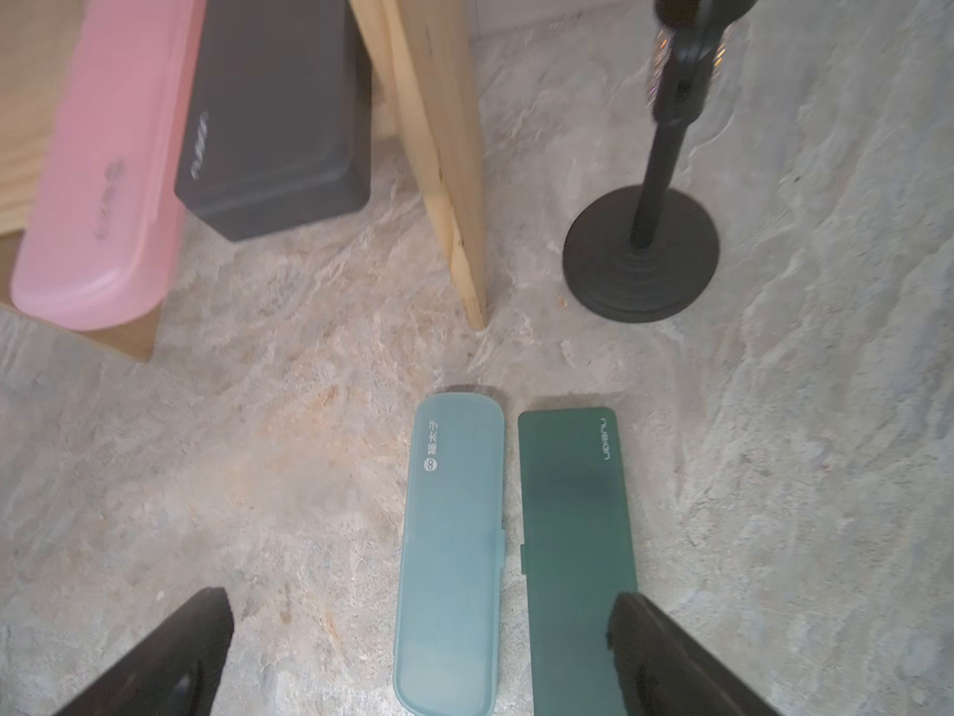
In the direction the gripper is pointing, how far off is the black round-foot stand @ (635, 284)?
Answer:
Approx. 250 mm.
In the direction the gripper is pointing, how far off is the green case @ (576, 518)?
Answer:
Approx. 148 mm.
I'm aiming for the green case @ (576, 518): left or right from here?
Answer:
Right.
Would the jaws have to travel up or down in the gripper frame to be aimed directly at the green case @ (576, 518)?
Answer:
Down.
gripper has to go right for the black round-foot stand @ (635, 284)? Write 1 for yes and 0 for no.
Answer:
1
